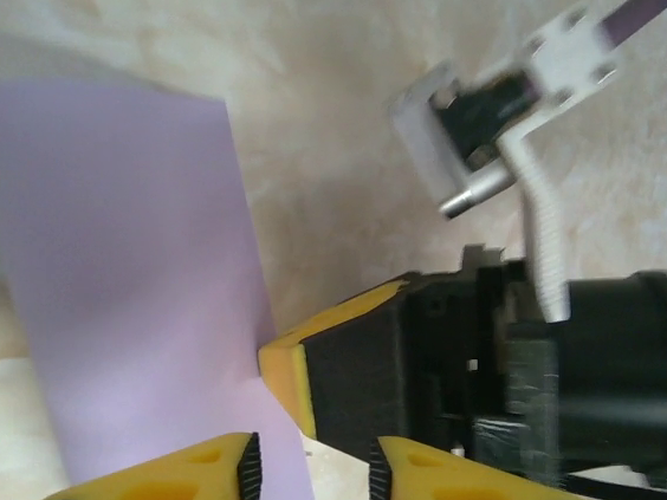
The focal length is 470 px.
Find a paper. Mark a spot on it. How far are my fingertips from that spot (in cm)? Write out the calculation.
Where the fingertips would meet: at (316, 457), depth: about 9.4 cm
Paper: at (111, 183), depth: about 15.5 cm
Ahead = object depth - fingertip depth = 15.5 - 9.4 = 6.1 cm
Right of the fingertips: about -6.8 cm
Down from the fingertips: about -6.9 cm
Straight-line distance = sqrt(ahead^2 + right^2 + down^2) = sqrt(6.1^2 + (-6.8)^2 + (-6.9)^2) = 11.4 cm
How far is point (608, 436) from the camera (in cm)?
12.5
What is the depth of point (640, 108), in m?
0.368
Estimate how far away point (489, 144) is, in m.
0.123
